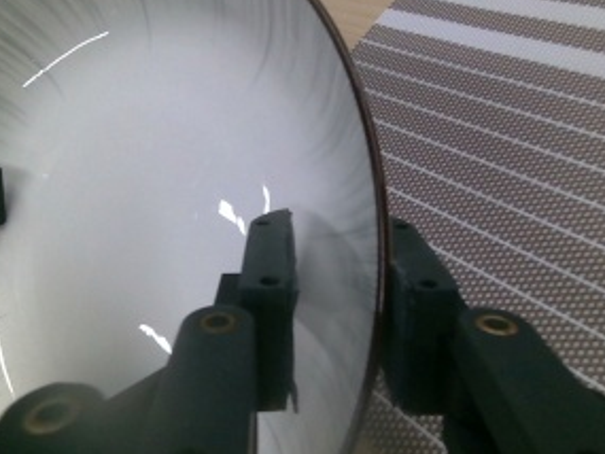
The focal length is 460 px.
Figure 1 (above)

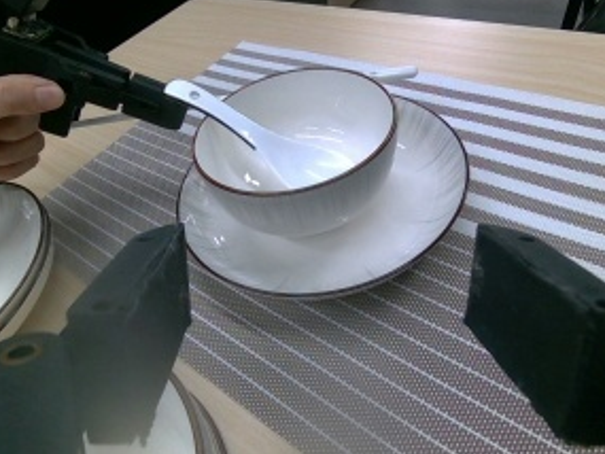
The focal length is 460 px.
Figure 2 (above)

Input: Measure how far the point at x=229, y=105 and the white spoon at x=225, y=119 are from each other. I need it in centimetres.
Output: 1.7
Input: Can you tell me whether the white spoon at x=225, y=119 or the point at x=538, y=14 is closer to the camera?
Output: white spoon at x=225, y=119
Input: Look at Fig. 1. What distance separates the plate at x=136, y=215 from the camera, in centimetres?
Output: 15.0
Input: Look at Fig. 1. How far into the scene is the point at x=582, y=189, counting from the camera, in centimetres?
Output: 15.3
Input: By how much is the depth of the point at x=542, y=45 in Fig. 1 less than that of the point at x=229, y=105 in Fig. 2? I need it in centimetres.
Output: 10.2
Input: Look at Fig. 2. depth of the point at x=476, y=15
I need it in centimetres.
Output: 174.1
